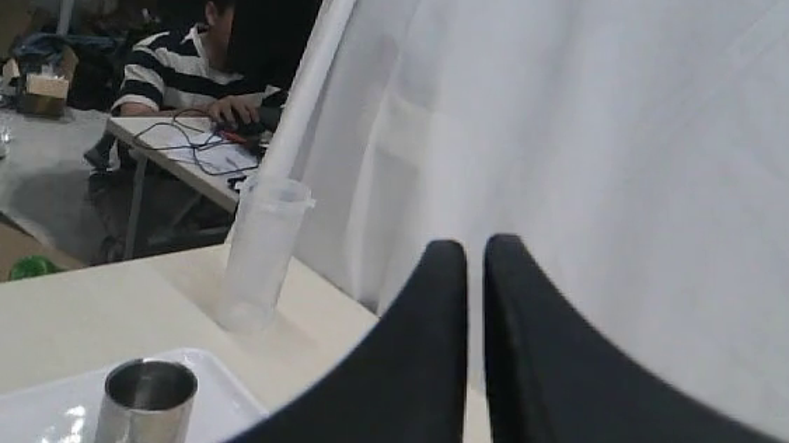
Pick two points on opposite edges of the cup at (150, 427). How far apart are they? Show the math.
Real span ≈ 6.8 cm
Edge pixels: (98, 418), (185, 434)
Span in pixels = √((185 - 98)² + (434 - 418)²) = 88 px
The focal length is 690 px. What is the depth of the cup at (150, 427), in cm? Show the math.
Depth = focal length × real span / span in pixels = 690 × 6.8 / 88 = 53.3 cm
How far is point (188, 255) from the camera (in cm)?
95.8
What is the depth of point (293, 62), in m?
1.364
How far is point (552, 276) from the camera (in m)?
0.786
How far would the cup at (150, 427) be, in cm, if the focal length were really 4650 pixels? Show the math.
Depth = focal length × real span / span in pixels = 4650 × 6.8 / 88 = 359.3 cm
